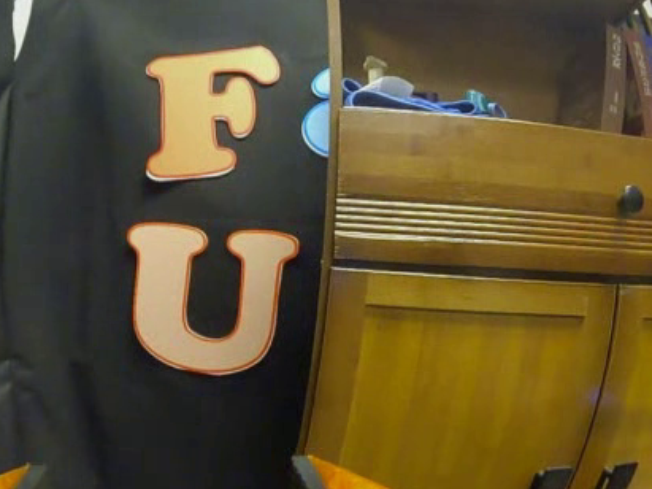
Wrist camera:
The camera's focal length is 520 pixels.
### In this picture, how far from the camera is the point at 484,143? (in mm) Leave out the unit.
450

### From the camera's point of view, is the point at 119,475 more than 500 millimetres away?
yes

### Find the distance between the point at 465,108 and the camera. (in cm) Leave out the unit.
57.8

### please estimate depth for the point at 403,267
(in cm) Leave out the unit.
43.7

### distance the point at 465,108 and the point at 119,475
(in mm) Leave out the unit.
1008

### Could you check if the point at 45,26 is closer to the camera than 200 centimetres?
yes

